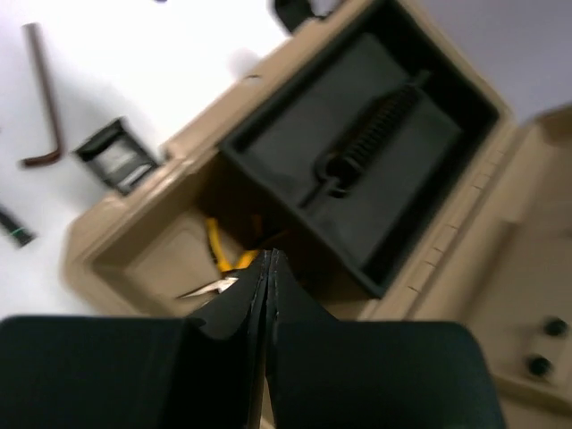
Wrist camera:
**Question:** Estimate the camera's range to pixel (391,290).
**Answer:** That's 32.4 centimetres.

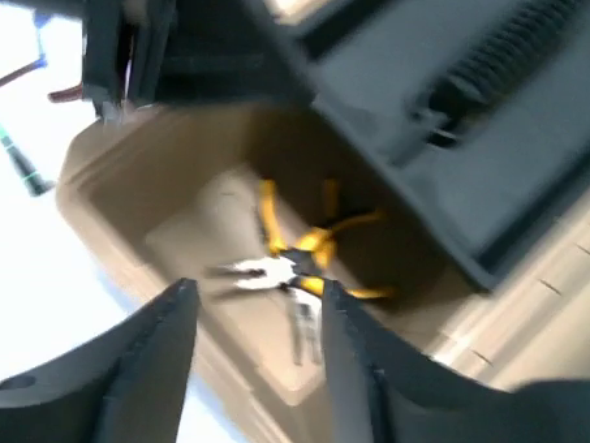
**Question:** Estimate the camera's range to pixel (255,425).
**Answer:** That's 27.8 centimetres.

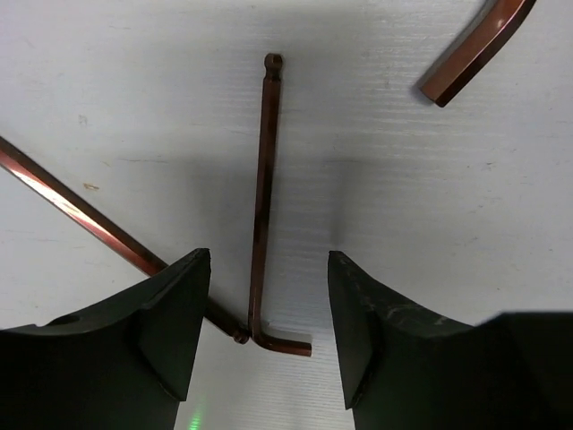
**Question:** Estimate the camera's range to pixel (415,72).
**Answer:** That's 11.1 centimetres.

